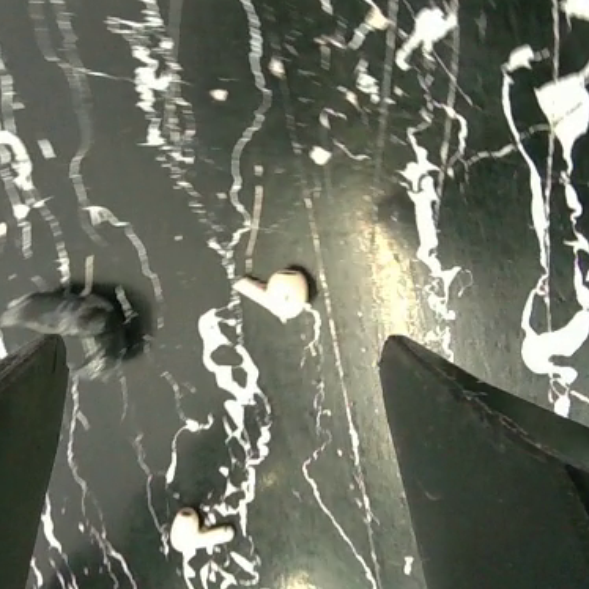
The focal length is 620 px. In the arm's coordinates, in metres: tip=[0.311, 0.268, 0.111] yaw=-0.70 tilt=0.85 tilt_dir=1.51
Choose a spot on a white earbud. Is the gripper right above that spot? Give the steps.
White earbud: pixel (186, 536)
Going straight down, the gripper lands at: (370, 274)
Offset right in the picture ~ -0.083 m
Offset up in the picture ~ -0.138 m
Picture right, in the arm's axes = (cos(yaw), sin(yaw)) = (cos(-0.70), sin(-0.70)) = (0.765, -0.644)
Picture up, in the arm's axes = (-sin(yaw), cos(yaw)) = (0.644, 0.765)
Move = offset right * picture right + offset up * picture up = -0.083 * (0.765, -0.644) + (-0.138) * (0.644, 0.765) = (-0.152, -0.052) m
Target = tip + move = (0.311, 0.268) + (-0.152, -0.052) = (0.159, 0.216) m
Length of the move = sqrt((-0.152)**2 + (-0.052)**2) = 0.161 m
Lined up (within 0.02 m)? 0.161 >= 0.02, so no
